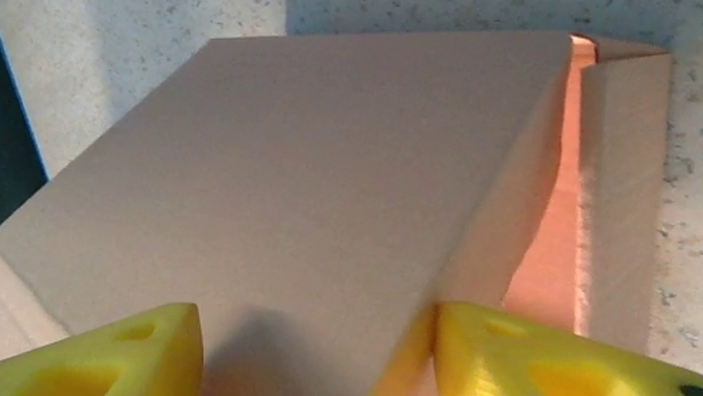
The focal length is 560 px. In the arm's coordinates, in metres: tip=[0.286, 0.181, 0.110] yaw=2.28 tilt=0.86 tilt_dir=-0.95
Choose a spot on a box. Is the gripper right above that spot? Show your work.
Box: at (322, 177)
Spot straight below the gripper: (317, 331)
Gap right in the picture ≈ -0.027 m
Gap up in the picture ≈ 0.009 m
Picture right, in the arm's axes = (cos(yaw), sin(yaw)) = (cos(2.28), sin(2.28)) = (-0.651, 0.759)
Picture up, in the arm's axes = (-sin(yaw), cos(yaw)) = (-0.759, -0.651)
Move = gap right × picture right + gap up × picture up = -0.027 × (-0.651, 0.759) + 0.009 × (-0.759, -0.651) = (0.011, -0.026) m
Target = tip + move = (0.286, 0.181) + (0.011, -0.026) = (0.297, 0.155) m
Length of the move = √(0.011² + (-0.026)²) = 0.028 m
Lined up (within 0.02 m)? 0.028 ≥ 0.02, so no
